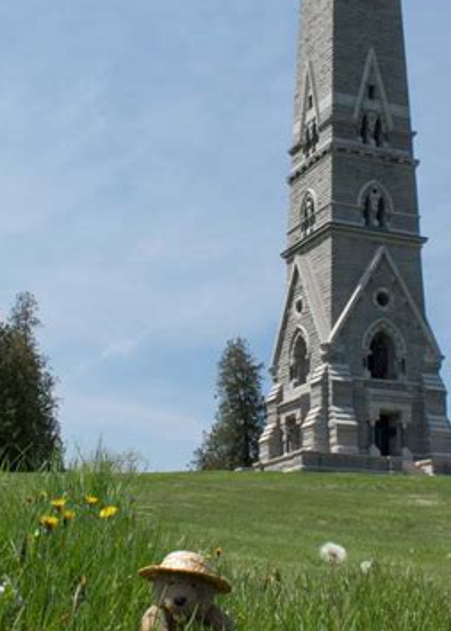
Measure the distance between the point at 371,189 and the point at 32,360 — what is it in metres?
16.7

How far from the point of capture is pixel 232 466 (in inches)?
2471

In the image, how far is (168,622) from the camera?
3951 millimetres

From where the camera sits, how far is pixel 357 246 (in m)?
42.8

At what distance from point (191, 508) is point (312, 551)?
24.2ft

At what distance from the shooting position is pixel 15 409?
4341 cm

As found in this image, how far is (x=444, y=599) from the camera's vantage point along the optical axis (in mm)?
5716

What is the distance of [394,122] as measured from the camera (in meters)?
44.9

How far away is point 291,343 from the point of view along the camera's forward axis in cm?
4500

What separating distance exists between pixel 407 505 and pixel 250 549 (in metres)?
12.1

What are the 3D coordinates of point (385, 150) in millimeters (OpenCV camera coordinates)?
(6951, -7147, 44289)

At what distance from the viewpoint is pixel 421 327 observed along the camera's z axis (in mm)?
42956

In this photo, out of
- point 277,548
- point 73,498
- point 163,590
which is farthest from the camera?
point 277,548

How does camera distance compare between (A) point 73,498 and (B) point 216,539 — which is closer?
(A) point 73,498

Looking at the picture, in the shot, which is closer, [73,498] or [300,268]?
[73,498]

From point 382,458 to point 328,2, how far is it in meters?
20.0

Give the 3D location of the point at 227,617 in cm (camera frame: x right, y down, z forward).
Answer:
(1, 117, 411)

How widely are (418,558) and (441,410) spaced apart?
3110 centimetres

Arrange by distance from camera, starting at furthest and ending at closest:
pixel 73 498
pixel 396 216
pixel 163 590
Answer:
pixel 396 216, pixel 73 498, pixel 163 590

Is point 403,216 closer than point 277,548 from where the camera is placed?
No

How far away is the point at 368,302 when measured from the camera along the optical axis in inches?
1668

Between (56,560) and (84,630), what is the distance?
2.11ft

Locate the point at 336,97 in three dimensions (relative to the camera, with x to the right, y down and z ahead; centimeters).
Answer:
(471, -933, 4364)
